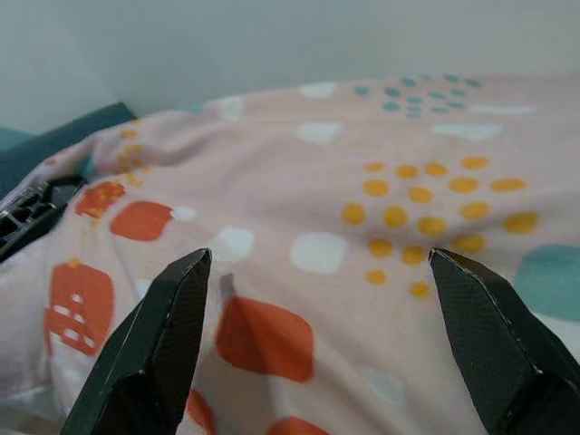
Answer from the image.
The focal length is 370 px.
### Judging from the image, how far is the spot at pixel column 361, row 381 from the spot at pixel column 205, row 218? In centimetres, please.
I'd say 8 cm.

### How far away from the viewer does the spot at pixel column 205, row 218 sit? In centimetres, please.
About 15 cm from the camera.

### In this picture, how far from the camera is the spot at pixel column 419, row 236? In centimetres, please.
Approximately 12 cm.

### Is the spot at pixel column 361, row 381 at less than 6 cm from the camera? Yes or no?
no

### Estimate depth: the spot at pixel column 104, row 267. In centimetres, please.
Estimated at 14 cm.

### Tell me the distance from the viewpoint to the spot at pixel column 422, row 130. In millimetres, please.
It's roughly 152 mm from the lens.

